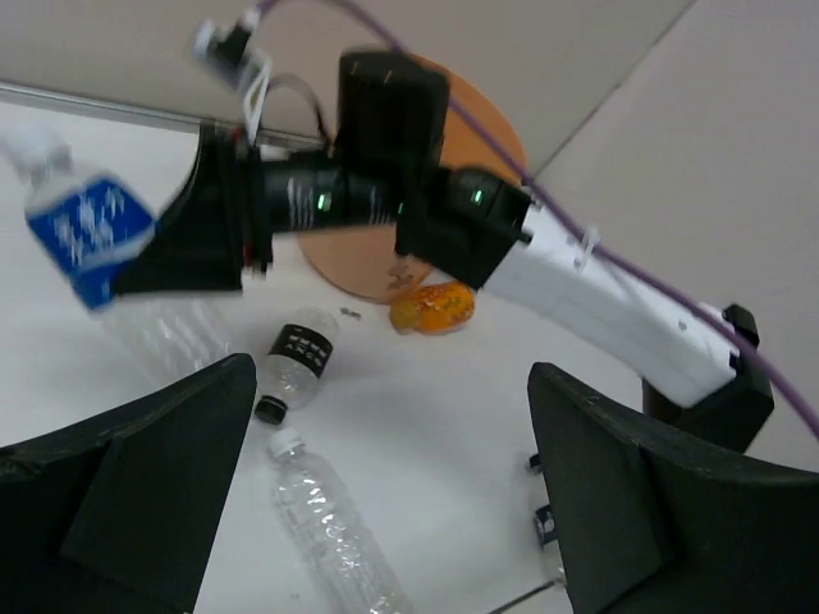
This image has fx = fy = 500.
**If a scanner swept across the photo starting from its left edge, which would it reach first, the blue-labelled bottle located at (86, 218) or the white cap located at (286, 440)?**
the blue-labelled bottle

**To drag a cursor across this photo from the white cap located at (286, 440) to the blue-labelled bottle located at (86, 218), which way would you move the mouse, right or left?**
left

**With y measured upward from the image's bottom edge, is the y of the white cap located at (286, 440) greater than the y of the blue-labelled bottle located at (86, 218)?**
no

